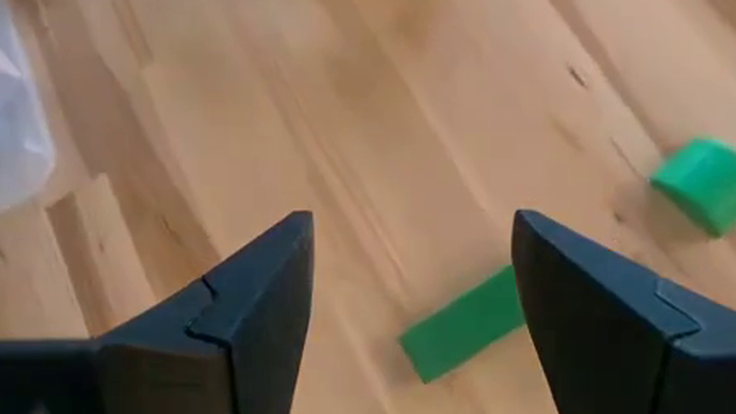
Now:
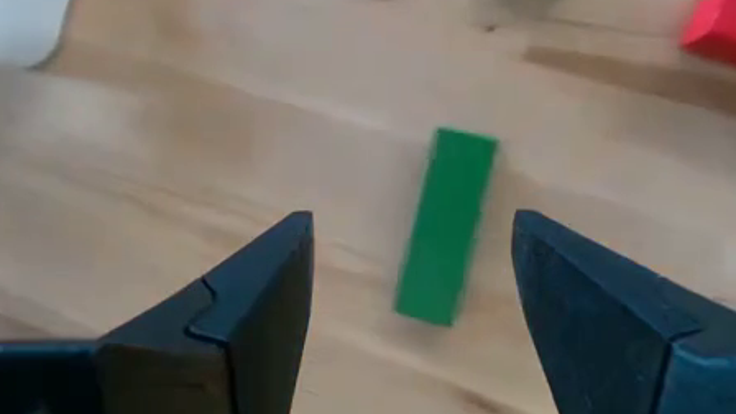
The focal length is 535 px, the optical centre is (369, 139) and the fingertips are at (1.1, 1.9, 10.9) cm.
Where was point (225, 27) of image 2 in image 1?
[445, 58]
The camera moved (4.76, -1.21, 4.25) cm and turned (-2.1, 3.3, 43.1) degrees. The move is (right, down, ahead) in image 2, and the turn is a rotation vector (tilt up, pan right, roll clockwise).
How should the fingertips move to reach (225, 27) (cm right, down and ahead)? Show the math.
Same point in image 1: (445, 58)
Lens distortion: small
Without the rotation = (445, 58) rotated by (2.1, -3.3, -43.1) degrees = (334, 21)
Shift in x = 334 - 225 = 109 px
Pixels from centre = 334 - 369 = -35 px
Depth = (focal length × move right - pixels from centre × move ahead) / shift = (535 × 4.76 - (-35) × 4.25) / 109 = (2546.6 - (-148.75)) / 109 = 2695.35 / 109 = 24.7 cm
Right of the camera = (x - centre x) × depth / focal length = (225 - 369) × 24.7 / 535 = -6.6 cm
Down from the camera = (y - centre y) × depth / focal length = (27 - 139) × 24.7 / 535 = -5.2 cm
Offset = (right, down, depth) - fingertips = (-6.6, -5.2, 24.7) - (1.1, 1.9, 10.9) = (-7.7, -7.1, 13.8) cm
Between the fingers? no
